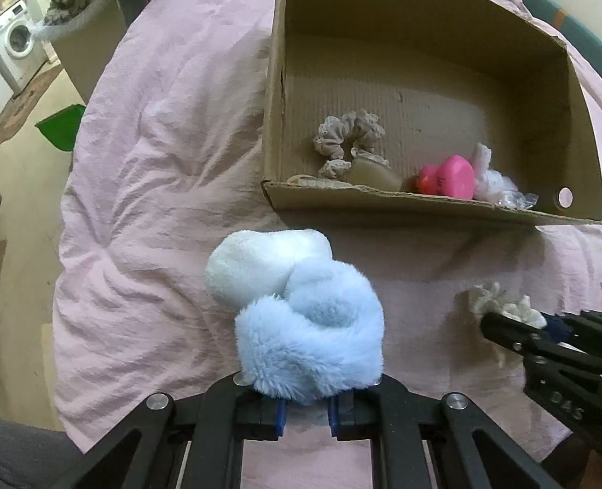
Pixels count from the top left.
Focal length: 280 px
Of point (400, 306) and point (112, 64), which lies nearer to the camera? Point (400, 306).
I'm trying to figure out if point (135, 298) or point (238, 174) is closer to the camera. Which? Point (135, 298).
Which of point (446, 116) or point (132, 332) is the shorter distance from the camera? Point (132, 332).
